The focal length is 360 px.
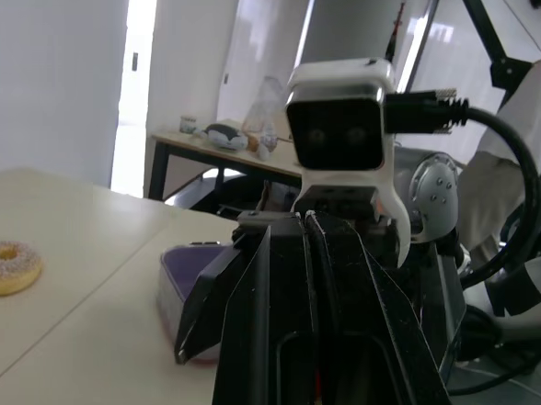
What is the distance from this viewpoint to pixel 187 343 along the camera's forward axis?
11.1 centimetres

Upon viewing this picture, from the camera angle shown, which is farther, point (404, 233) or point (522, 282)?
point (522, 282)

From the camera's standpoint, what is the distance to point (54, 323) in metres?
0.394

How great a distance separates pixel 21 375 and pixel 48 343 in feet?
0.135

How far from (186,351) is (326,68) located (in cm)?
12.2

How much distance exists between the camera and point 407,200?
0.238 meters

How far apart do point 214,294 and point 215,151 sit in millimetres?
1288

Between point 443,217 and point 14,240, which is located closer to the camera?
point 443,217

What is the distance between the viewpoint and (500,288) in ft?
1.125

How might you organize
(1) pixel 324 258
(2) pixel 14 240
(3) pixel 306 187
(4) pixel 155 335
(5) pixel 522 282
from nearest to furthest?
(1) pixel 324 258 → (3) pixel 306 187 → (5) pixel 522 282 → (4) pixel 155 335 → (2) pixel 14 240

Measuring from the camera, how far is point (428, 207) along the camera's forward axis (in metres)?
0.242

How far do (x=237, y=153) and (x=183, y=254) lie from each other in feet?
3.170

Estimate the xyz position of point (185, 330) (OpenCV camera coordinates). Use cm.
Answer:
(-2.7, 4.0, 11.4)

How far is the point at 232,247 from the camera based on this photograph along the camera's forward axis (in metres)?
0.169

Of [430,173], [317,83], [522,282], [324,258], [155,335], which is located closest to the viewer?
[324,258]

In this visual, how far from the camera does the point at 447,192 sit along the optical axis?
0.245m

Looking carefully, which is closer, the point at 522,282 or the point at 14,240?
the point at 522,282

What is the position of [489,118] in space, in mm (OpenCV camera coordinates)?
(94, -37, 154)

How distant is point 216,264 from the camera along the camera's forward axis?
0.144 m

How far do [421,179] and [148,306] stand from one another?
1.193ft

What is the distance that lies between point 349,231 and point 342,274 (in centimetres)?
1.4

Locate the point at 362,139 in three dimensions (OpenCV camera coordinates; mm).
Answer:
(40, -28, 160)

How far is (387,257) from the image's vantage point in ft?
0.552
